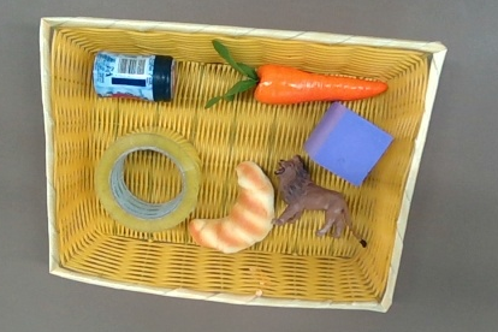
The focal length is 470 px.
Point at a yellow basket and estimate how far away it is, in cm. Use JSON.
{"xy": [296, 268], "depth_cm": 55.8}
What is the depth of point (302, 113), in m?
0.52
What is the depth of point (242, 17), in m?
0.50
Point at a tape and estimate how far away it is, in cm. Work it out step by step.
Location: (138, 214)
Edge pixels: (94, 181), (200, 181)
Size in the image = 200 − 94 = 106 px
Physical size ≈ 11.4 cm
Distance from the camera = focal length × physical size ÷ size in the image = 470 × 11.4 ÷ 106 = 50.5 cm
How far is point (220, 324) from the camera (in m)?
0.61
